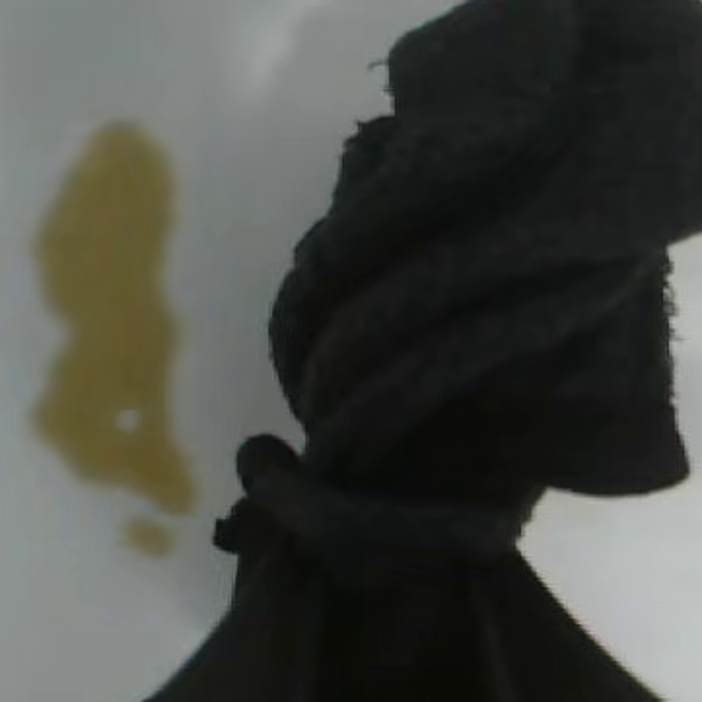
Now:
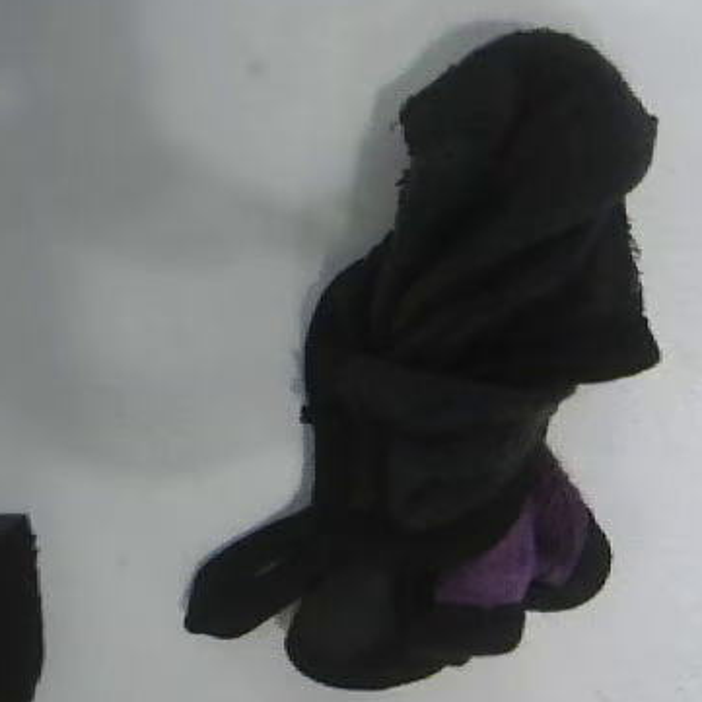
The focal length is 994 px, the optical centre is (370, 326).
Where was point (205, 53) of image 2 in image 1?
hidden
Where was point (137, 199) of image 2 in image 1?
hidden
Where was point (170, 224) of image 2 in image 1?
hidden
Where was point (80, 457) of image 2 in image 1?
out of view
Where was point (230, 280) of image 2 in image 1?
hidden
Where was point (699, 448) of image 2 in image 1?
out of view
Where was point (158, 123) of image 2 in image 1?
hidden
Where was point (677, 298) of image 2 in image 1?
out of view
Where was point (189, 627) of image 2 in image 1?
out of view
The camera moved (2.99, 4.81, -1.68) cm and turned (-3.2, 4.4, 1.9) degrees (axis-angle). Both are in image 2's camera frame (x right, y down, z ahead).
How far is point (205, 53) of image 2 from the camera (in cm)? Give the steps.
Match in image 1: hidden, so can't triangulate
Estimated depth ~ 21.3 cm
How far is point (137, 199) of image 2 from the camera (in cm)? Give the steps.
Match in image 1: hidden, so can't triangulate
Estimated depth ~ 22.0 cm
